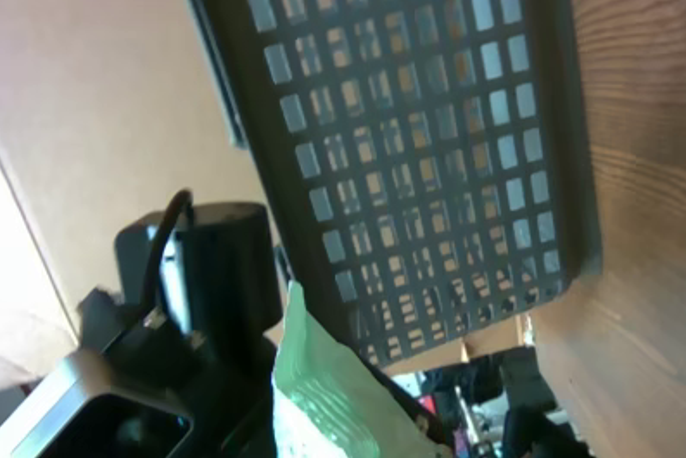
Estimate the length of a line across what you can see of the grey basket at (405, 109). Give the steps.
Physical size ≈ 27.1 cm
Edge pixels: (264, 184), (585, 142)
Size in pixels = √((585 − 264)² + (184 − 142)²) = 324 px
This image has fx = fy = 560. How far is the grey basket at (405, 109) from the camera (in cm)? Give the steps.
Distance from the camera = focal length × physical size / size in pixels = 560 × 27.1 / 324 = 46.8 cm
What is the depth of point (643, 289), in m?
0.45
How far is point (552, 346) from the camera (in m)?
0.81
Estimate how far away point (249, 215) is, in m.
0.26
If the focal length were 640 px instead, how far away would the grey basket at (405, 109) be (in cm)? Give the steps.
Distance from the camera = focal length × physical size / size in pixels = 640 × 27.1 / 324 = 53.5 cm
